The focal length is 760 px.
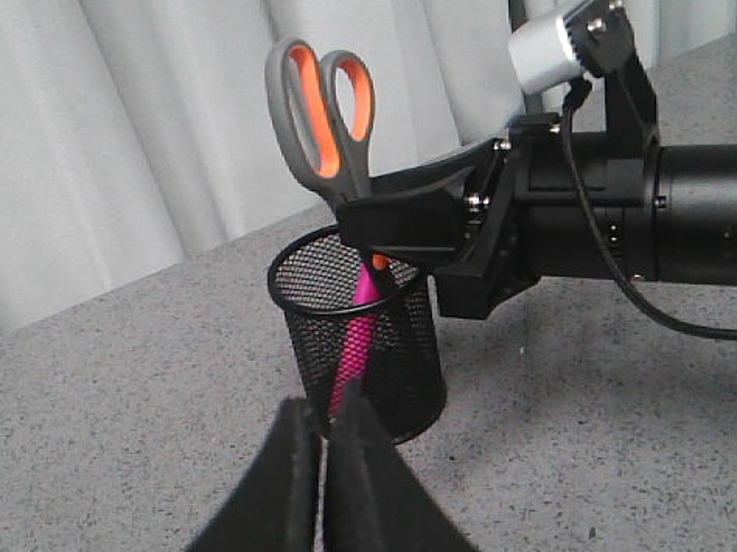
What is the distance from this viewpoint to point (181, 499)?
0.413 meters

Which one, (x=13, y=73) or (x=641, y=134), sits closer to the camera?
(x=641, y=134)

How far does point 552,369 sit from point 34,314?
1.308 ft

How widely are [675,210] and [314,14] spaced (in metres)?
0.399

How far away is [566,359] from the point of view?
45.8 centimetres

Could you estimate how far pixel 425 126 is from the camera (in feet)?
2.260

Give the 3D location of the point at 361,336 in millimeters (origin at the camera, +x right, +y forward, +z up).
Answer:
(-4, 378, -30)

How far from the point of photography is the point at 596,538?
0.359 metres

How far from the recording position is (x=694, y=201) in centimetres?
28.6

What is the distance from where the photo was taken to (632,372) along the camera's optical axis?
44.1 cm

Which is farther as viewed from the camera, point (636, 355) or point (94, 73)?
point (94, 73)

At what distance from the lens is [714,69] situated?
77.9cm

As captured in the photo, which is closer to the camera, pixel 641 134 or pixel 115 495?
pixel 641 134

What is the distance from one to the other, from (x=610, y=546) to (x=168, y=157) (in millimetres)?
425

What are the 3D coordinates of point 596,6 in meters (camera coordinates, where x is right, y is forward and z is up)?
(0.079, 0.268, 0.094)

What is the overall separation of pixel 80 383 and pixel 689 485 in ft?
1.209

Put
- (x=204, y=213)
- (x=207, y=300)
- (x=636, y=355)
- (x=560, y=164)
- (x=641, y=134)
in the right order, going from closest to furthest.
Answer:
(x=641, y=134)
(x=560, y=164)
(x=636, y=355)
(x=207, y=300)
(x=204, y=213)

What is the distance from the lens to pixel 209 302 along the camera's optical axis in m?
0.568

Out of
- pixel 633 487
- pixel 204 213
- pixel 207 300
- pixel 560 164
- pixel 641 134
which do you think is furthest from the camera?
pixel 204 213

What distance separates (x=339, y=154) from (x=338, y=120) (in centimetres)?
1.7

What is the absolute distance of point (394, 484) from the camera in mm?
87

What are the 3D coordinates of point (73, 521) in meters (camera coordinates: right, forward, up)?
(-0.157, 0.411, -0.131)

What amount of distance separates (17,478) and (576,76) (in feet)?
1.225
